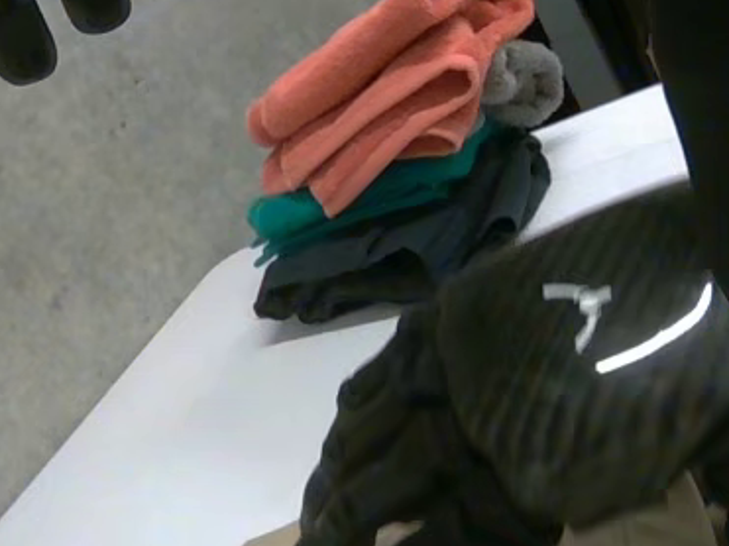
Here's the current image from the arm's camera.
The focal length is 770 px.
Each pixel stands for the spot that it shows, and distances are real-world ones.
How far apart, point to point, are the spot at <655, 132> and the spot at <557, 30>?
~46 inches
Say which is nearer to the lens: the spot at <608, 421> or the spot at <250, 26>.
The spot at <608, 421> is the nearer one.
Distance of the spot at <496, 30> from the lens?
Looks like 22 inches.
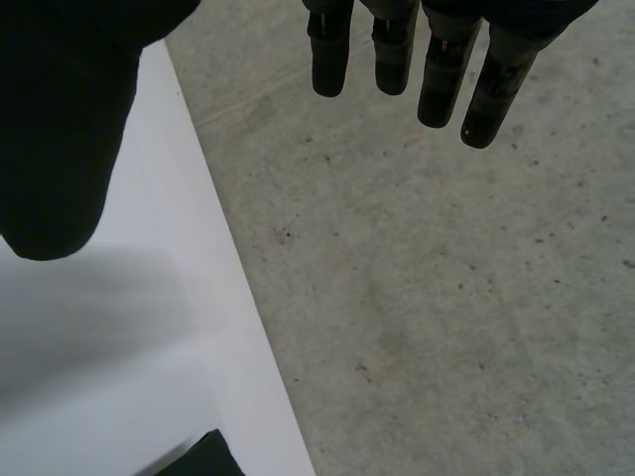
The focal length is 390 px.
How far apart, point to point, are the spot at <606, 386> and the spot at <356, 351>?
~11 inches
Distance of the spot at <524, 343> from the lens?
Looks like 18 inches.
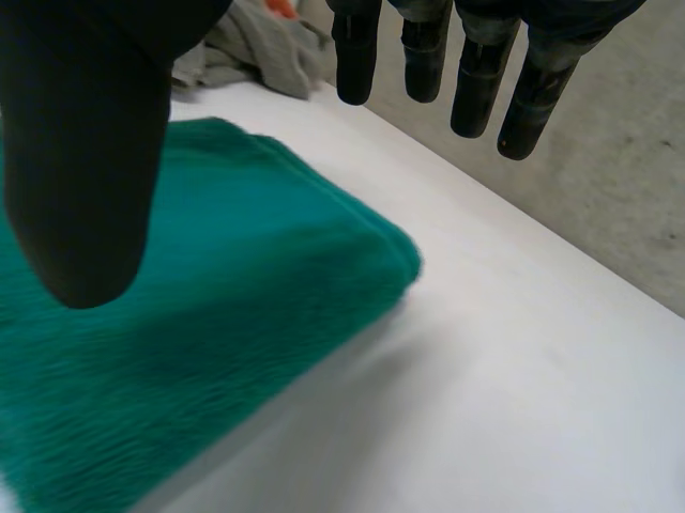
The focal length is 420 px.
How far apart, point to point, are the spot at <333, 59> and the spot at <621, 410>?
~30 inches
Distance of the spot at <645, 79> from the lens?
Looks like 21 inches.
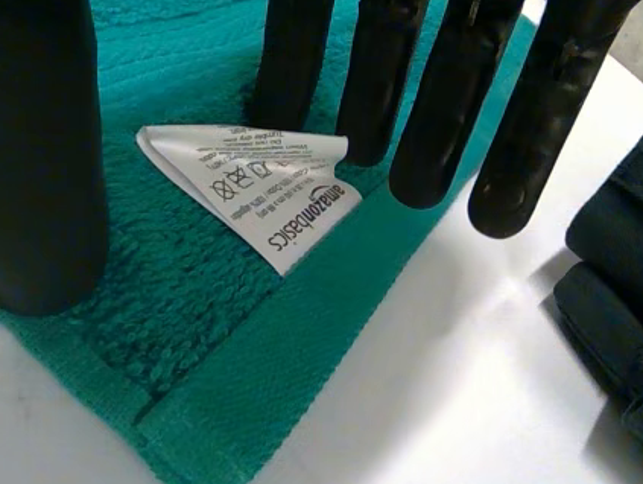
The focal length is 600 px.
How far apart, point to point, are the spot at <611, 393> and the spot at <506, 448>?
~2 inches
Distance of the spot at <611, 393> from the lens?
Looks like 7 inches.
